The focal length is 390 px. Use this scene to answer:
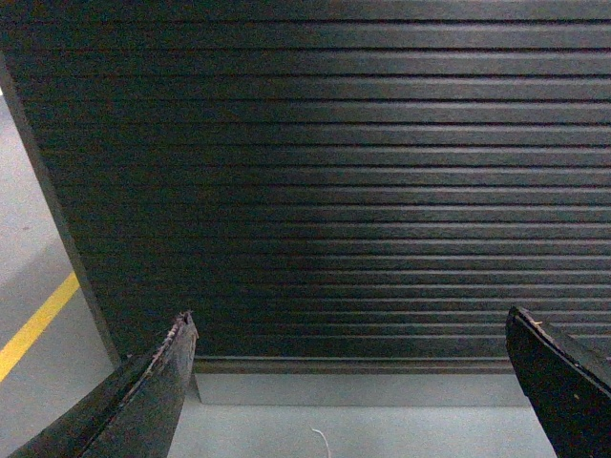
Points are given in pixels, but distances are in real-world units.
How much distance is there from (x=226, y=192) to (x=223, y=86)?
115mm

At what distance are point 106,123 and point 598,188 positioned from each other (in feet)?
1.785

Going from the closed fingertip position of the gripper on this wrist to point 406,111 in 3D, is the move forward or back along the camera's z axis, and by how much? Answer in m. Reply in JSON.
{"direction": "forward", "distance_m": 0.288}

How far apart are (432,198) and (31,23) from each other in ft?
1.424

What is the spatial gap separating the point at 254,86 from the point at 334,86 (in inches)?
3.12

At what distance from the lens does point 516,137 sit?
1.311 feet

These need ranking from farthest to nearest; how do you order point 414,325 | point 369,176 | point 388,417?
point 388,417, point 414,325, point 369,176

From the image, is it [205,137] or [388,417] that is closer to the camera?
[205,137]

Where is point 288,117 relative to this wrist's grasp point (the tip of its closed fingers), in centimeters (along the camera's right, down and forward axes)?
(-3.5, -14.4, 29.2)

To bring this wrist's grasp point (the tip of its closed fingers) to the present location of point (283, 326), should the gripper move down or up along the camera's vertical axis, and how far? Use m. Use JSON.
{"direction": "down", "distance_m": 0.107}

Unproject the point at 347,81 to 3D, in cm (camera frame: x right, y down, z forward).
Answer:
(3.2, -15.2, 37.4)

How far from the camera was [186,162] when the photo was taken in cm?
41.9

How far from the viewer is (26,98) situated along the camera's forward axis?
0.384 meters

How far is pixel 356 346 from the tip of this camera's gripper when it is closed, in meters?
0.486

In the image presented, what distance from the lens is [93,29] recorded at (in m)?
0.353

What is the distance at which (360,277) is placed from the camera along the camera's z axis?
0.493m

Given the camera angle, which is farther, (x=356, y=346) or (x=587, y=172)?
(x=356, y=346)

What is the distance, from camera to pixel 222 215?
0.452 m

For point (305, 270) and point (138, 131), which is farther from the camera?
point (305, 270)

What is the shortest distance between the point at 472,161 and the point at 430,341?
0.273 metres

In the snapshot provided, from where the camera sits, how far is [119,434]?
0.069m

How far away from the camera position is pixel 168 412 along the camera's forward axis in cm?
8.6

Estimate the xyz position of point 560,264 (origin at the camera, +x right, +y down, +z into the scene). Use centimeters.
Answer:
(31.3, 3.7, 48.1)

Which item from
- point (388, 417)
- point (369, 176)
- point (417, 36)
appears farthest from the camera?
point (388, 417)

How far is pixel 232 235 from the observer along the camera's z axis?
466 millimetres

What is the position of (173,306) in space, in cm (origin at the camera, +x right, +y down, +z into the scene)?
(-17.9, 9.0, 48.3)

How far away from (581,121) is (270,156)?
1.068 ft
